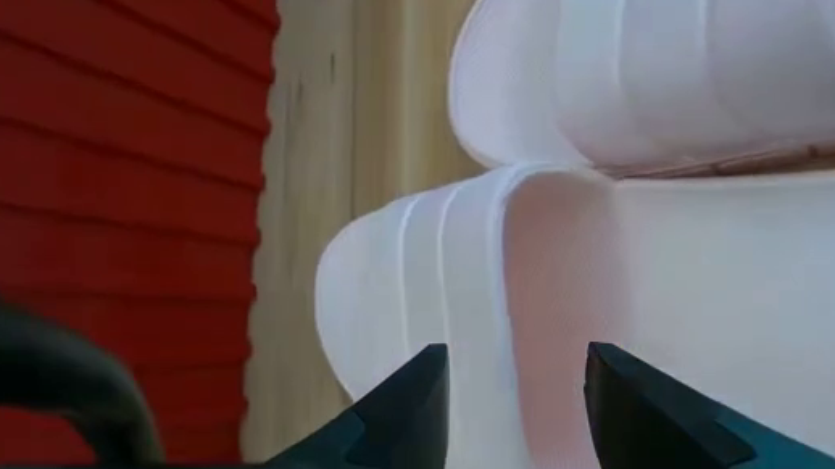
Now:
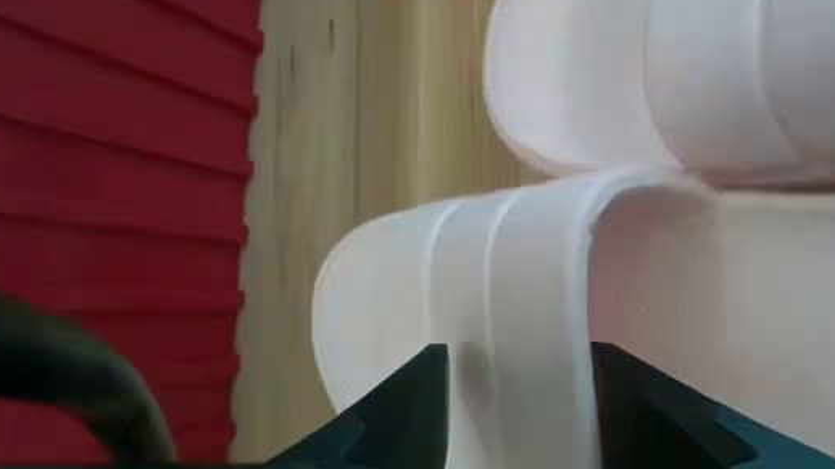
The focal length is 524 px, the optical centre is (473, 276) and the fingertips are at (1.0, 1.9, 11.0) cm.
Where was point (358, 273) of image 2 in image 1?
[351, 264]
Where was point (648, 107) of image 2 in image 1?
[556, 115]
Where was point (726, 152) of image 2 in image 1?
[608, 147]
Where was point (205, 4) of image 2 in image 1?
[227, 45]
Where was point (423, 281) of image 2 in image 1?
[399, 270]
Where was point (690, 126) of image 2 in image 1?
[579, 127]
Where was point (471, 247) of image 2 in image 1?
[429, 236]
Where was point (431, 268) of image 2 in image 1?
[403, 257]
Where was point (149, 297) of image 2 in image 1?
[176, 287]
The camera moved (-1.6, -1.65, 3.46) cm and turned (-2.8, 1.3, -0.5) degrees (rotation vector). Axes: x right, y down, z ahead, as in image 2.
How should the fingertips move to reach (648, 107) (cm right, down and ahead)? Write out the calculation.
Same point in image 1: (556, 115)
Lens distortion: small
Without the rotation = (556, 115) rotated by (2.8, -1.3, 0.5) degrees = (547, 88)
Shift in x = 547 − 648 = -101 px
Pixels from centre = 547 − 473 = 74 px
Depth = (focal length × move right − pixels from centre × move ahead) / shift = (524 × (-1.6) − 74 × 3.46) / (-101) = (-838.4 − 256.04) / (-101) = -1094.44 / (-101) = 10.8 cm
Right of the camera = (x − centre x) × depth / focal length = (648 − 473) × 10.8 / 524 = 3.6 cm
Down from the camera = (y − centre y) × depth / focal length = (107 − 276) × 10.8 / 524 = -3.5 cm
Offset = (right, down, depth) − fingertips = (3.6, -3.5, 10.8) − (1.0, 1.9, 11.0) = (2.6, -5.4, -0.2) cm
Would the fingertips close on that exact spot? no
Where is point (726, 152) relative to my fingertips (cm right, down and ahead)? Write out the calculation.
Same point in image 1: (608, 147)
Lens distortion: small
Without the rotation = (608, 147) rotated by (2.8, -1.3, 0.5) degrees = (598, 121)
Shift in x = 598 − 726 = -128 px
Pixels from centre = 598 − 473 = 125 px
Depth = (focal length × move right − pixels from centre × move ahead) / shift = (524 × (-1.6) − 125 × 3.46) / (-128) = (-838.4 − 432.5) / (-128) = -1270.9 / (-128) = 9.9 cm
Right of the camera = (x − centre x) × depth / focal length = (726 − 473) × 9.9 / 524 = 4.8 cm
Down from the camera = (y − centre y) × depth / focal length = (152 − 276) × 9.9 / 524 = -2.3 cm
Offset = (right, down, depth) − fingertips = (4.8, -2.3, 9.9) − (1.0, 1.9, 11.0) = (3.8, -4.2, -1.1) cm
Would the fingertips close on that exact spot? no
